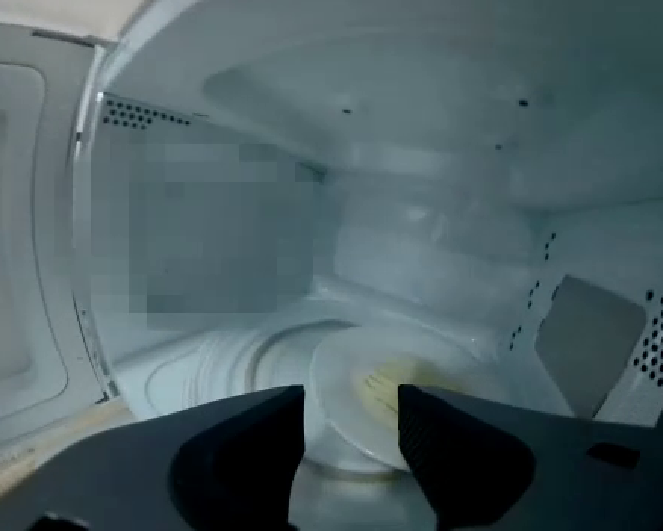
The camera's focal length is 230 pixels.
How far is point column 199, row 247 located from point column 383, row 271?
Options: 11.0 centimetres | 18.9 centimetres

18.9 centimetres

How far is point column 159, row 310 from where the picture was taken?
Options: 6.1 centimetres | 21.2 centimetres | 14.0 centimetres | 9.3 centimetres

14.0 centimetres

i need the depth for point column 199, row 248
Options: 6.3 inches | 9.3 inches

6.3 inches

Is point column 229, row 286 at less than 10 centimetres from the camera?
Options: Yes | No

No

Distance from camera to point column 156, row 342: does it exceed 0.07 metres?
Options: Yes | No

Yes

